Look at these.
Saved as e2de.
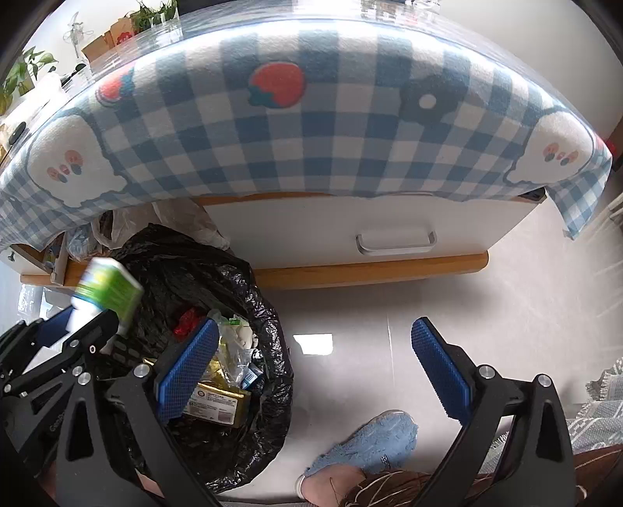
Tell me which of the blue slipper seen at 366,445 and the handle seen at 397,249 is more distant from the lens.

The blue slipper.

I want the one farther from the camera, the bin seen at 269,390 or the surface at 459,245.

The surface at 459,245.

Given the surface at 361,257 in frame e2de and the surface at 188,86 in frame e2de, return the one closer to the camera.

The surface at 188,86 in frame e2de.

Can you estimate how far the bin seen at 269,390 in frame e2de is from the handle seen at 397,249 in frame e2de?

About 206 mm.

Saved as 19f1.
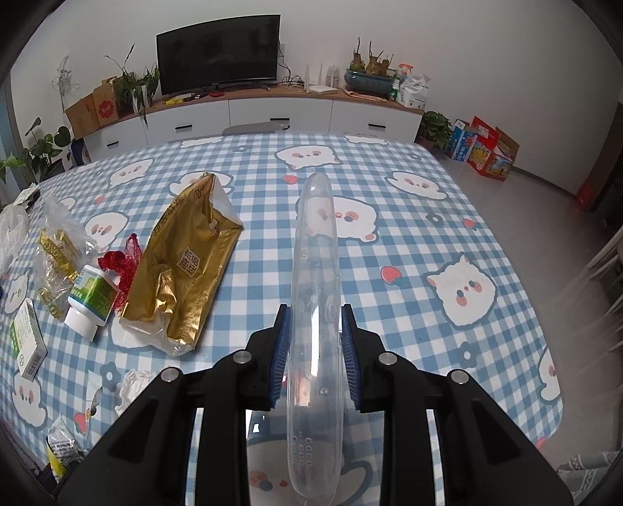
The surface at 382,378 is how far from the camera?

About 72 mm.

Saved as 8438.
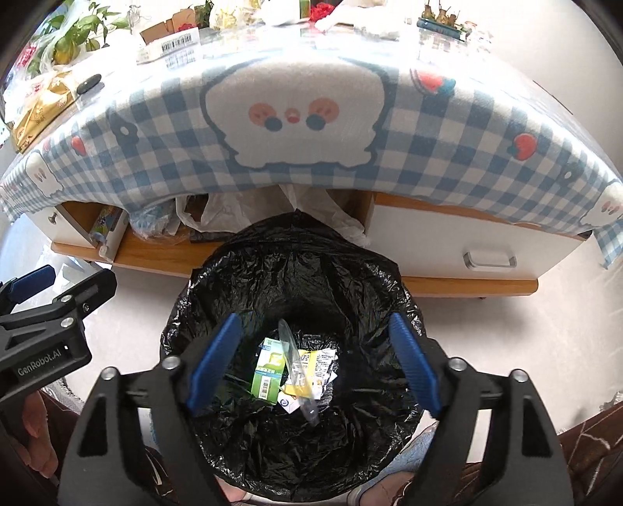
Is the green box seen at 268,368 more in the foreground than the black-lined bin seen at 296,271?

Nope.

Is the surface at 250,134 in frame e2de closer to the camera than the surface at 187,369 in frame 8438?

Nope.

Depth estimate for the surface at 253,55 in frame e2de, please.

About 64 mm.

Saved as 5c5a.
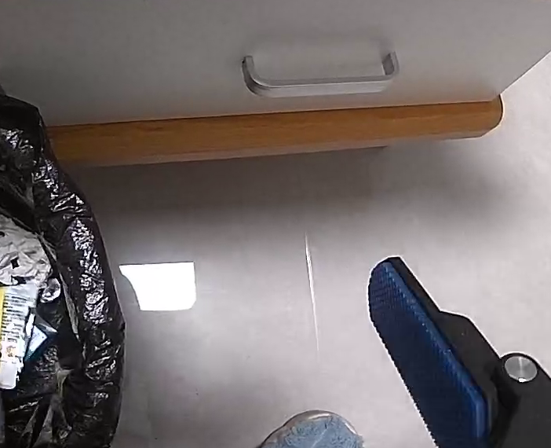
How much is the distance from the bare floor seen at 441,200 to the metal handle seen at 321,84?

About 339 mm.

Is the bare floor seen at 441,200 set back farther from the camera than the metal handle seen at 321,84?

Yep.

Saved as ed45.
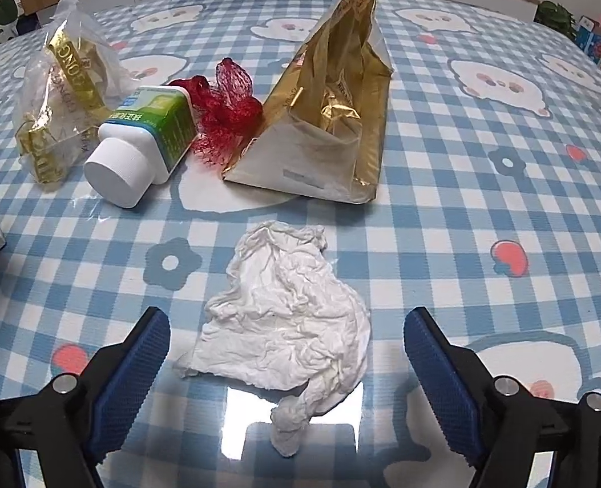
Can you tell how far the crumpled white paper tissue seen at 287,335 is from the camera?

About 119 mm.

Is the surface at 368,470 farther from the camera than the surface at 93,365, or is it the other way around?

The surface at 368,470.

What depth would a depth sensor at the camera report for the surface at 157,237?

About 172 mm.

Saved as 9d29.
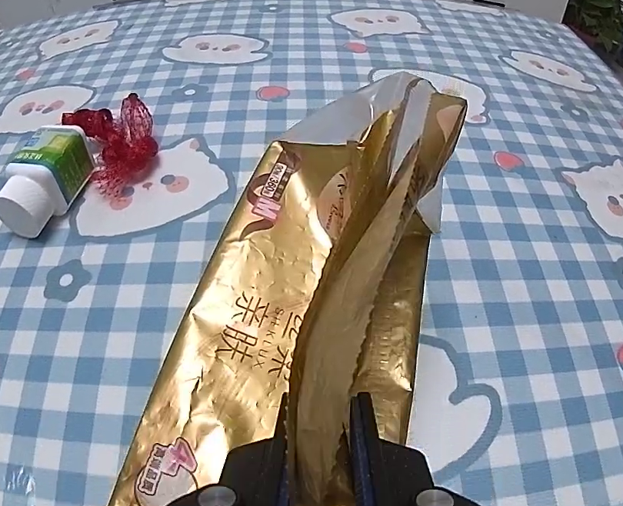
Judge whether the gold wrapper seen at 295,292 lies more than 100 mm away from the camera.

Yep.

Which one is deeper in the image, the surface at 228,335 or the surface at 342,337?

The surface at 228,335.

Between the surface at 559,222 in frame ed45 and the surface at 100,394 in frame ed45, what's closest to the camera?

The surface at 100,394 in frame ed45.

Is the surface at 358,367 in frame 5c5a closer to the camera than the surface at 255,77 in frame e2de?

Nope.

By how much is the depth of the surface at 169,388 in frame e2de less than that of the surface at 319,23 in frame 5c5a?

189 mm.

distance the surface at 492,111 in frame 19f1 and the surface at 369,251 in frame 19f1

About 2184 mm.

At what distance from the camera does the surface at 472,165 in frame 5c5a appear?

About 593 mm.

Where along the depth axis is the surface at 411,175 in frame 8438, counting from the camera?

About 147 mm.

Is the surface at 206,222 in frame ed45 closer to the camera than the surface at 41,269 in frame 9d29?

Yep.

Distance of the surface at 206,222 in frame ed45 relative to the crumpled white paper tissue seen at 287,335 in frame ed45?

About 84 mm.

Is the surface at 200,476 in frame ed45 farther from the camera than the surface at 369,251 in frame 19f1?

Nope.

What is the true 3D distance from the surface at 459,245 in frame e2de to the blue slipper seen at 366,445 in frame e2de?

About 371 mm.

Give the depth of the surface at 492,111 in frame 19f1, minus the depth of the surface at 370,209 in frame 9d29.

1246 mm.

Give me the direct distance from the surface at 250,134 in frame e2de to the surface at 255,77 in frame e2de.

About 30 mm.

